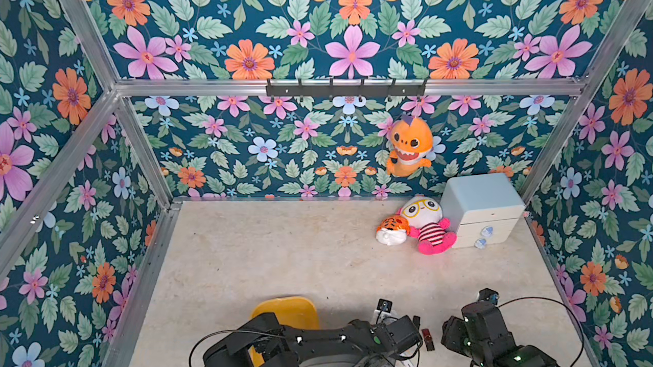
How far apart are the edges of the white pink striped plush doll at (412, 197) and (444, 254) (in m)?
0.194
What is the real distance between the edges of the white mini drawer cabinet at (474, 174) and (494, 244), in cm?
21.0
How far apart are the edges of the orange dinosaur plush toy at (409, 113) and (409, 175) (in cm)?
16.7
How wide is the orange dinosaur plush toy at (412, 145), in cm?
10.5
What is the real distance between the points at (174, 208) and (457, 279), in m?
0.918
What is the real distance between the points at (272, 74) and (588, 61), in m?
0.781
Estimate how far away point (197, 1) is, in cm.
81.1
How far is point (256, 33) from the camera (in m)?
0.865
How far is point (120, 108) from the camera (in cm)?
96.9
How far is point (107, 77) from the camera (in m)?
0.919
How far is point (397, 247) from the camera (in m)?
1.083
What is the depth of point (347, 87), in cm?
94.0
